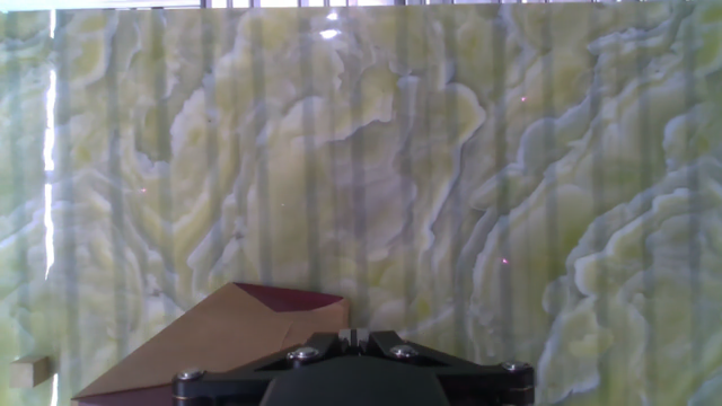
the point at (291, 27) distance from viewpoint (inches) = 17
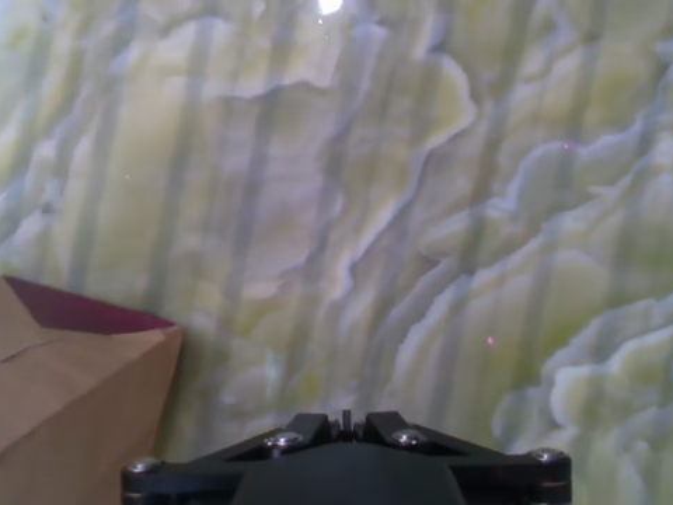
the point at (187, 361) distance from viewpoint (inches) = 13
